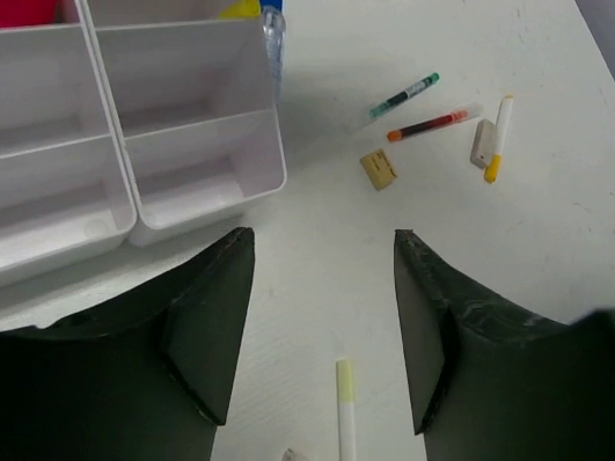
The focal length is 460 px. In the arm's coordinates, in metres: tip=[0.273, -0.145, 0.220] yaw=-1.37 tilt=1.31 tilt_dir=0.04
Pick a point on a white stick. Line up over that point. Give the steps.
White stick: pixel (345, 382)
Going straight down, the gripper lands at: (186, 305)
Gap right in the picture ≈ 0.129 m
Gap up in the picture ≈ -0.051 m
Picture right, in the arm's axes = (cos(yaw), sin(yaw)) = (cos(-1.37), sin(-1.37)) = (0.199, -0.980)
Picture up, in the arm's axes = (-sin(yaw), cos(yaw)) = (0.980, 0.199)
Move = gap right * picture right + gap up * picture up = 0.129 * (0.199, -0.980) + (-0.051) * (0.980, 0.199) = (-0.024, -0.137) m
New position = tip + move = (0.273, -0.145) + (-0.024, -0.137) = (0.249, -0.282) m
Length of the move = sqrt((-0.024)^2 + (-0.137)^2) = 0.139 m
Lined up already (within 0.02 m)? 0.139 >= 0.02, so no
